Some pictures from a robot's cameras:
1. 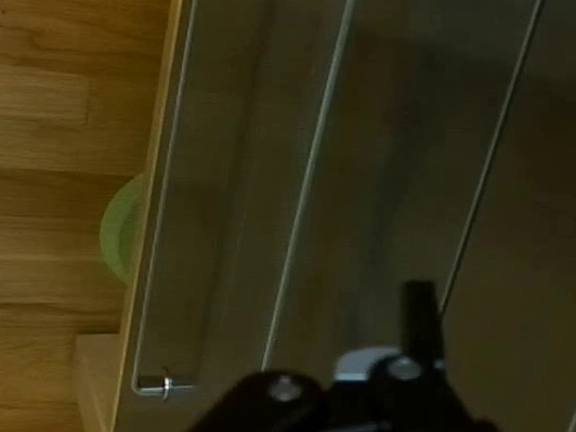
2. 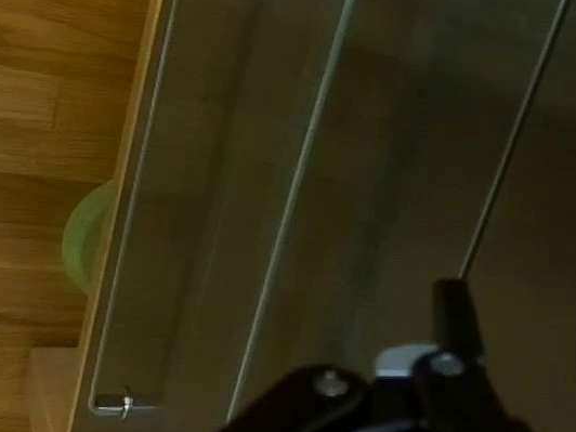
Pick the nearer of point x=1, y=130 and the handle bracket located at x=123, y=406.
The handle bracket located at x=123, y=406.

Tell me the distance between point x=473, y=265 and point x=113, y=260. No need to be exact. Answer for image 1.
30 in.

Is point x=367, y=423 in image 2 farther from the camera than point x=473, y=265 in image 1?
No.

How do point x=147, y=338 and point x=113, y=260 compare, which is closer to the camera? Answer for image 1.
Point x=147, y=338.

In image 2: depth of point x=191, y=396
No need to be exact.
20 in.

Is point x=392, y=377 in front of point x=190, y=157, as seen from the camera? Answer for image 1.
Yes.

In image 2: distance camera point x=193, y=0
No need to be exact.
21 in.

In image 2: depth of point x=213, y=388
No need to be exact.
19 in.

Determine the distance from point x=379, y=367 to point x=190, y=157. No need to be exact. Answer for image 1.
19 in.

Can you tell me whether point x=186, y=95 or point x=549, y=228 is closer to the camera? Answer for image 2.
Point x=549, y=228.

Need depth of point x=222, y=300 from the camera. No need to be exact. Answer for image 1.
22 in.

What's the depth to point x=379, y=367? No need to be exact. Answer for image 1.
5 in.

